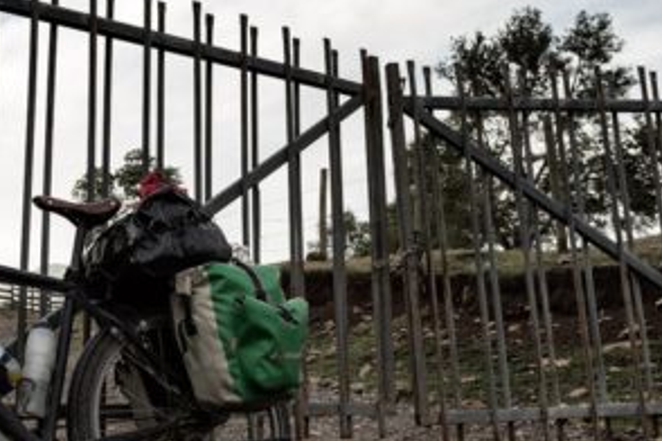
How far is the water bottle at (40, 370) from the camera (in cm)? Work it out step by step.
Opposite edges: (43, 324), (29, 417)
Physical span ~ 33.2 cm
Span in pixels = sqrt((43 - 29)**2 + (417 - 324)**2) = 94 px
Focal length ~ 870 px
Depth = focal length * physical span / span in pixels = 870 * 33.2 / 94 = 307.3 cm
